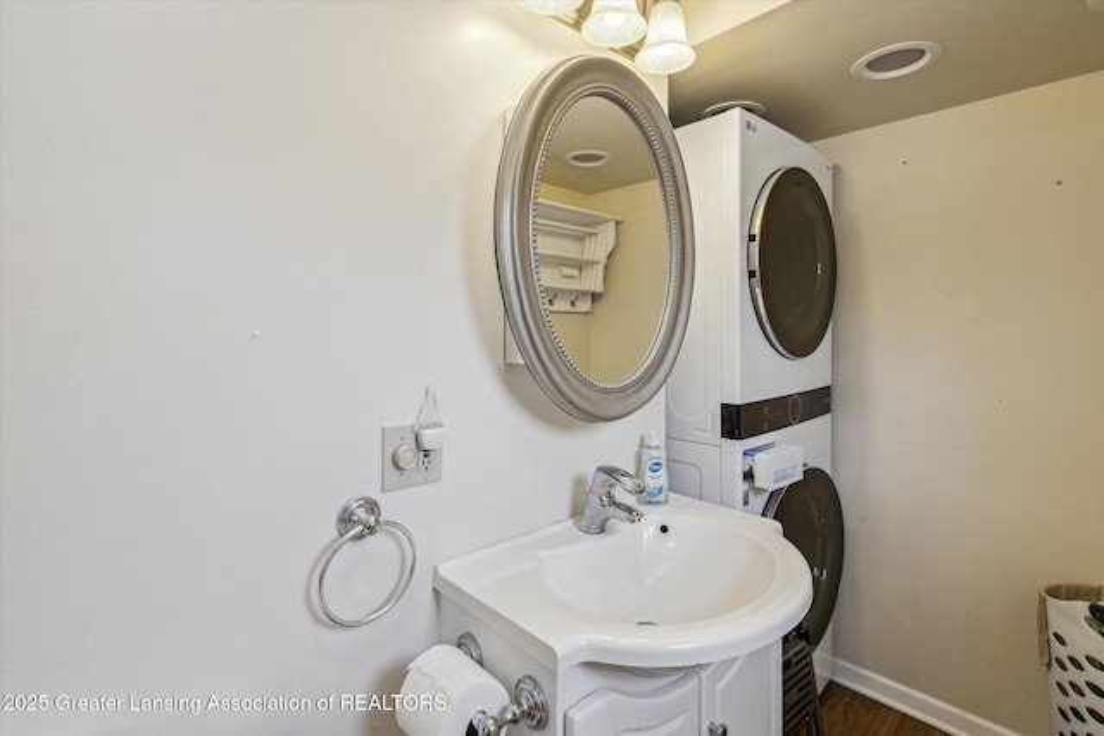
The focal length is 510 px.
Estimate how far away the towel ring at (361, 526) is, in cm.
92.0
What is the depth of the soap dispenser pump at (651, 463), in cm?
139.4
